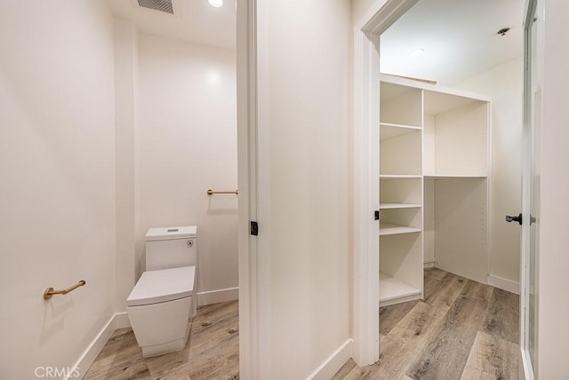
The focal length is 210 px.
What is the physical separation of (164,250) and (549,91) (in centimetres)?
222

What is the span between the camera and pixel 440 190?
2.82 meters

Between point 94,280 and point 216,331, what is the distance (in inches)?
37.0

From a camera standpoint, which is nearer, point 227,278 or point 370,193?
point 370,193

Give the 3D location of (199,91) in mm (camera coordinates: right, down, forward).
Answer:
(-828, -967, 2086)

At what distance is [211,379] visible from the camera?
126 centimetres

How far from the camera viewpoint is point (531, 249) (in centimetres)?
94

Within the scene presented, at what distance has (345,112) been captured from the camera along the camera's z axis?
4.40ft

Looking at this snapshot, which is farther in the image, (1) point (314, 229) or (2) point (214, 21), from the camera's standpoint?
(2) point (214, 21)

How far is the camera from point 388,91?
2084mm

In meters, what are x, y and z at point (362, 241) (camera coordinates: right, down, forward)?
(0.47, 0.31, 1.29)

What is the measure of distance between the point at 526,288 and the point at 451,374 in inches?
27.1

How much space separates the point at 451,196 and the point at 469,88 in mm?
1340

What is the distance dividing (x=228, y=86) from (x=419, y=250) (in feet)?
8.15

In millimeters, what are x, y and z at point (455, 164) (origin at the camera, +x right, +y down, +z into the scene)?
(2126, -315, 2656)

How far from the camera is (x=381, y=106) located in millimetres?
2402

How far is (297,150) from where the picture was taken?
1.06 metres

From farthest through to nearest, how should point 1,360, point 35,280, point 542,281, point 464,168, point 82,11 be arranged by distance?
point 464,168
point 82,11
point 35,280
point 1,360
point 542,281

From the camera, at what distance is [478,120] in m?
2.43

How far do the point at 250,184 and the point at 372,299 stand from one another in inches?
41.9

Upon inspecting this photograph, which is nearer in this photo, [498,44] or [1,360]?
[1,360]

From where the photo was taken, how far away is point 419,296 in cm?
208

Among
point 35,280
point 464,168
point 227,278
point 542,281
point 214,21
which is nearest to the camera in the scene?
point 542,281
